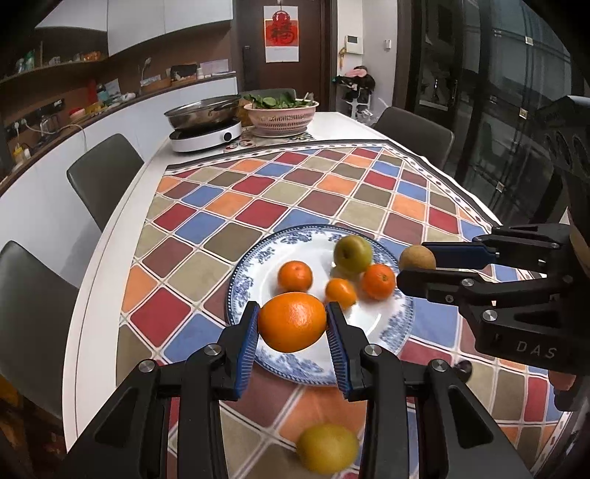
(1) Can you tell me which is farther away, the spot at <351, 383> or the spot at <388, 103>?
Solution: The spot at <388, 103> is deeper.
(2) between the spot at <228, 203> and the spot at <448, 287> which is further from camera
Solution: the spot at <228, 203>
(3) How far does the spot at <312, 196> lie from the point of view of this shot?
Solution: About 0.406 m.
